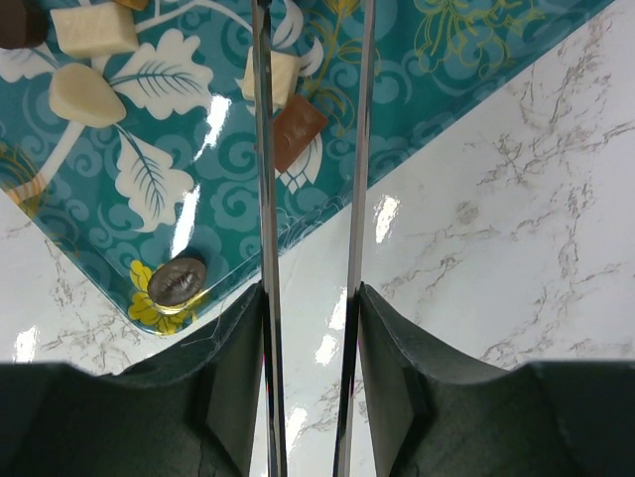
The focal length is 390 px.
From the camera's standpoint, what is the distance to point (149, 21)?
0.198 metres

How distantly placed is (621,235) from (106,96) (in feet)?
0.961

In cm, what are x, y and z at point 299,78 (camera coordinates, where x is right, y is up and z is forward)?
(-0.9, 8.4, 20.2)

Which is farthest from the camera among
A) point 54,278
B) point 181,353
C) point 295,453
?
point 295,453

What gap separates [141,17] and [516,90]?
0.651ft

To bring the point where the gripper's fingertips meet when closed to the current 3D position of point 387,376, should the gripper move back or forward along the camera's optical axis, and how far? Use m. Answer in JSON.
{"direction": "back", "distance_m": 0.064}

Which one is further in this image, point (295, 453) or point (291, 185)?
point (295, 453)

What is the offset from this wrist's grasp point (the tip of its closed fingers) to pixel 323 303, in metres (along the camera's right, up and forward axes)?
(0.007, -0.019, 0.090)

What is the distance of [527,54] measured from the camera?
186 millimetres

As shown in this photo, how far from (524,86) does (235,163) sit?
0.520ft

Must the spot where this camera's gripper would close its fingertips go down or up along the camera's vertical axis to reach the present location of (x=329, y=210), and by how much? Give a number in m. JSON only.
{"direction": "up", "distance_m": 0.037}

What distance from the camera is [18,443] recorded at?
0.101ft

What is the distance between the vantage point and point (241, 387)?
9.4cm

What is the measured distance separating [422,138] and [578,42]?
93 mm

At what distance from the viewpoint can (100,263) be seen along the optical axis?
232mm

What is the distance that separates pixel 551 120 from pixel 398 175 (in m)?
0.085

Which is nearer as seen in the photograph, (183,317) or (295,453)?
(183,317)

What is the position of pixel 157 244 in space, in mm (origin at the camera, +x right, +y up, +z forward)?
(-95, -3, 231)

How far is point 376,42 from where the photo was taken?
195mm

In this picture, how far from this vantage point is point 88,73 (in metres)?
0.199

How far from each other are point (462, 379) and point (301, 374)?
8.01 inches

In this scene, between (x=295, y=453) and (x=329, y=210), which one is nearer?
(x=329, y=210)

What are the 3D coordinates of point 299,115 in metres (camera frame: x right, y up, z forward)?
(-0.008, 0.061, 0.192)

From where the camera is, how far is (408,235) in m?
0.225

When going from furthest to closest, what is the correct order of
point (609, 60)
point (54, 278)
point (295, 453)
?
point (295, 453), point (54, 278), point (609, 60)

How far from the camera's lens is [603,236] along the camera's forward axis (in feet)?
0.718

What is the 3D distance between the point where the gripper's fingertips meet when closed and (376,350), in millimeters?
53
